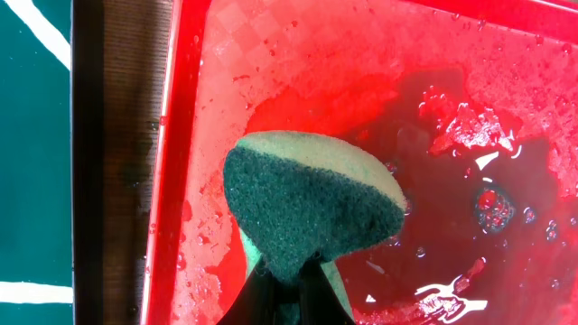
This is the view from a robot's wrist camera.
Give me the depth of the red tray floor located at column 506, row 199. Depth: 7.8 inches.
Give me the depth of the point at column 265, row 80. Depth: 6.4 inches.
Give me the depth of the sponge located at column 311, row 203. Depth: 3.2 inches.
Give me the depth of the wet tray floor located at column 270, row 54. Depth: 6.3 inches.
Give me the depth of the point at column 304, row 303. Depth: 2.6 inches.
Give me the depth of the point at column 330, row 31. Depth: 6.4 inches.
